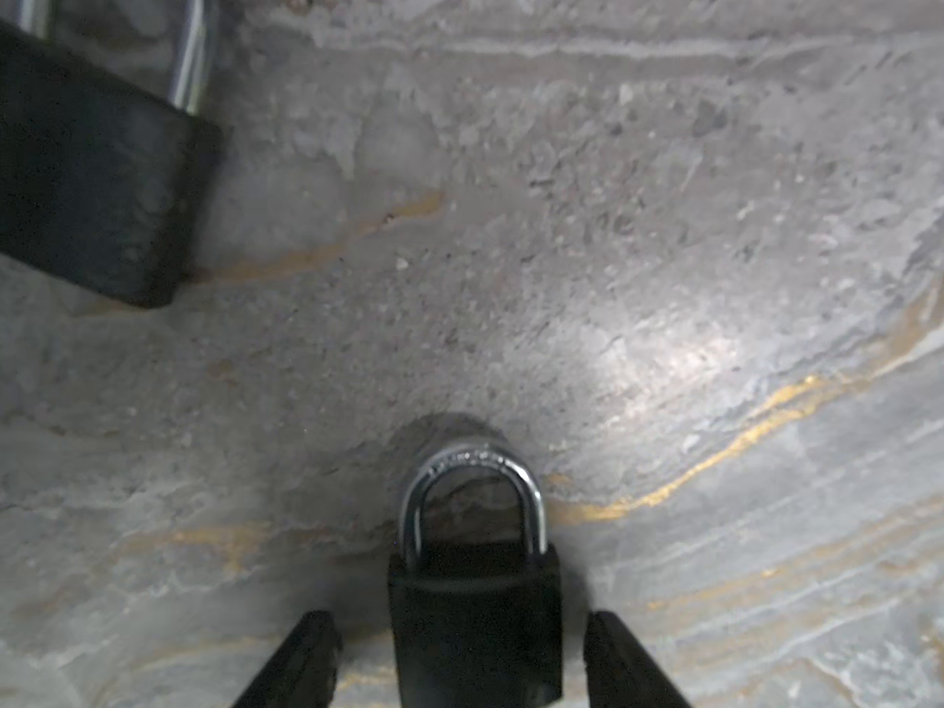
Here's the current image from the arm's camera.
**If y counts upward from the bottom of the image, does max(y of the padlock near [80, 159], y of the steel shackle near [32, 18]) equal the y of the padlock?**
No.

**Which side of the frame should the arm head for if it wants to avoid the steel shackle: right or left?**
Right.

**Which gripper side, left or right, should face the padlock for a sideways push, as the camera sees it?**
Left.

